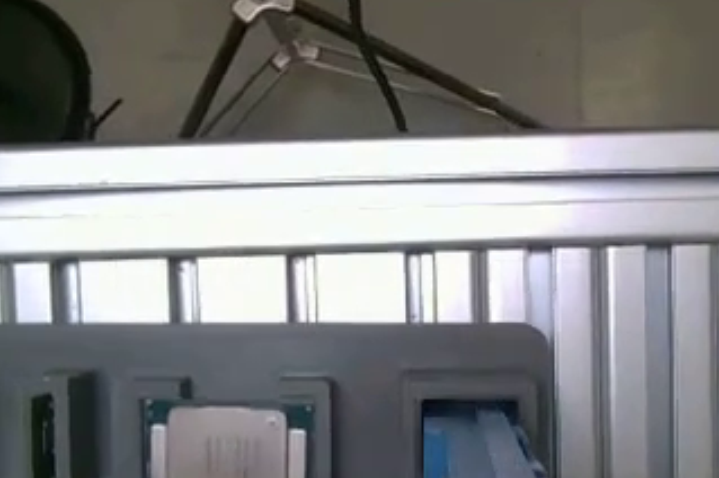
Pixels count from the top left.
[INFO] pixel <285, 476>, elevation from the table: 1.9 centimetres
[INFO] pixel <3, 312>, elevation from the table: 0.0 centimetres
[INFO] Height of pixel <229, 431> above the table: 1.9 centimetres
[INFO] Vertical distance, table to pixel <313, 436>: 1.8 centimetres
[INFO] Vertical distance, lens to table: 30.1 centimetres
